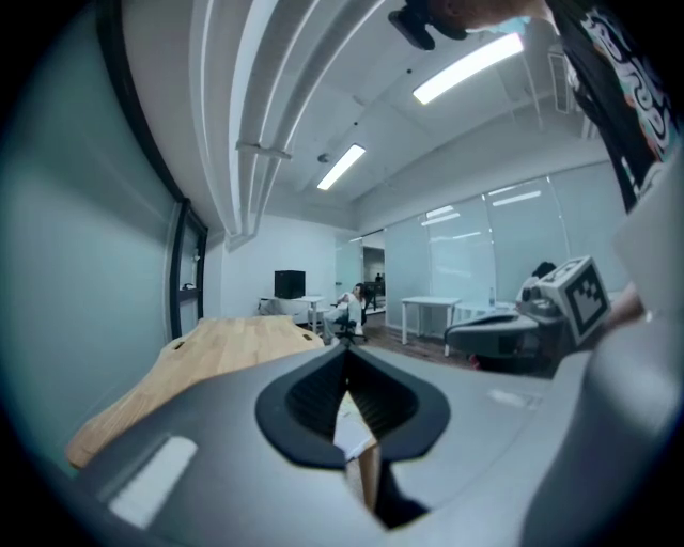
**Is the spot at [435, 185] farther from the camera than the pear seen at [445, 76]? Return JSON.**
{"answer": null}

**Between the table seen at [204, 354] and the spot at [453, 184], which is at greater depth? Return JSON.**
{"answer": "spot at [453, 184]"}

